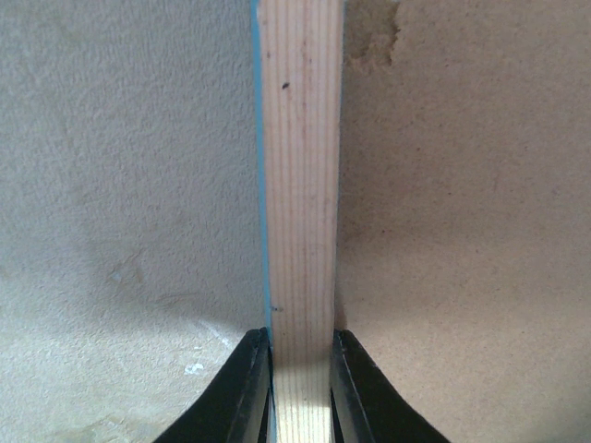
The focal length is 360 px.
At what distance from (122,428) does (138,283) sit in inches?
2.04

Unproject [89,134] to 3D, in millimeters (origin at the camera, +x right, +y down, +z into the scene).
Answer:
(-45, -19, 77)

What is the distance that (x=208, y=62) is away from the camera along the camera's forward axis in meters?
0.075

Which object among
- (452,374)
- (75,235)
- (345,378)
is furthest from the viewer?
(452,374)

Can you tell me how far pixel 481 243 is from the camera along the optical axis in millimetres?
91

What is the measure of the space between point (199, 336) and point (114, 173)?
4.9cm

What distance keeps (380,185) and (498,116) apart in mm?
28

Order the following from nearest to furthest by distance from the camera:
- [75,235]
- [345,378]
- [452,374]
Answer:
[345,378]
[75,235]
[452,374]

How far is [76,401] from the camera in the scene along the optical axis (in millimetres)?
102

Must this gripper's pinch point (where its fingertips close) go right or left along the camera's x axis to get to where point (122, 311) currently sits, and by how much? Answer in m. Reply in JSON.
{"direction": "left", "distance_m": 0.047}

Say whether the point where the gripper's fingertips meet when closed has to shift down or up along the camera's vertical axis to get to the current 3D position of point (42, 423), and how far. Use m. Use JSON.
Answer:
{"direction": "down", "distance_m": 0.024}

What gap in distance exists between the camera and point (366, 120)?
0.072 meters

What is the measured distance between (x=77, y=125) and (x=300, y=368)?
68 mm

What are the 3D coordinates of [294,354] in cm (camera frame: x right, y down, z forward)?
(-0.1, 2.9, 7.8)

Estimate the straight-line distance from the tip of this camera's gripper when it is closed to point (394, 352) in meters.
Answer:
0.028

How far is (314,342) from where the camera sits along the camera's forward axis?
76 mm

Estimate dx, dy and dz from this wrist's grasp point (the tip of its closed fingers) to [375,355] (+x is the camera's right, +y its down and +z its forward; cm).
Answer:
(2.1, 0.4, 0.7)

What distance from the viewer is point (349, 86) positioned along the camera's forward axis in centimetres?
6.9

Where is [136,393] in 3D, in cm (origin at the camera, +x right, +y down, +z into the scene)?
(-4.7, 5.0, 10.4)

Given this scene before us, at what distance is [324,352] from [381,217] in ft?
0.108

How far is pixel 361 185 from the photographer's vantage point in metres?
0.080

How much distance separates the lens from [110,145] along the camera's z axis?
0.078 meters

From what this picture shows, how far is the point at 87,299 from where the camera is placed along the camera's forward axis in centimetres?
9.1

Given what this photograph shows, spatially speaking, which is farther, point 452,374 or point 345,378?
point 452,374

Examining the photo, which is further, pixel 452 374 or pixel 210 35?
pixel 452 374

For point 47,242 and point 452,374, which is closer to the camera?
point 47,242
